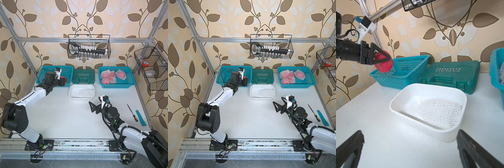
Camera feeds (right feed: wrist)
Depth reading at the white tub at (x=424, y=131), in inches? Round it. Answer in JSON.
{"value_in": 11}
Depth reading at the spot at pixel (x=488, y=43), in inches? Round it. Answer in JSON.
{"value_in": 18}
Depth reading at the spot at pixel (x=456, y=113), in inches? Round it. Answer in JSON.
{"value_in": 12}
Depth reading at the spot at pixel (x=484, y=90), in inches? Round it. Answer in JSON.
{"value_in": 15}
Depth reading at the spot at pixel (x=466, y=91), in inches? Round it. Answer in JSON.
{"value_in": 15}
Depth reading at the spot at pixel (x=401, y=126), in inches? Round it. Answer in JSON.
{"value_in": 13}
Please compare the spot at pixel (x=344, y=77) and the spot at pixel (x=355, y=45) and say which is nearer to the camera. Answer in JSON.
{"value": "spot at pixel (x=355, y=45)"}
What's the spatial distance between the spot at pixel (x=456, y=113) and the white tub at (x=424, y=131), in inches? Round it. Answer in JSON.
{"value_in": 4}
